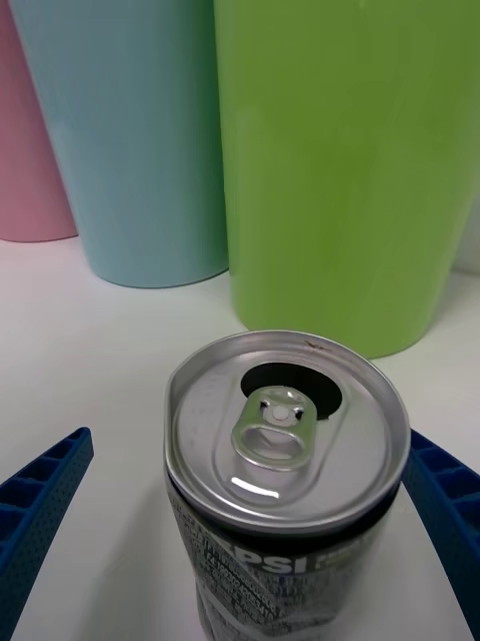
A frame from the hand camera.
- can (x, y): 286,472
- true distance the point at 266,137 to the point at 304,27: 4.6 cm
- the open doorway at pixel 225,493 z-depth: not in the image
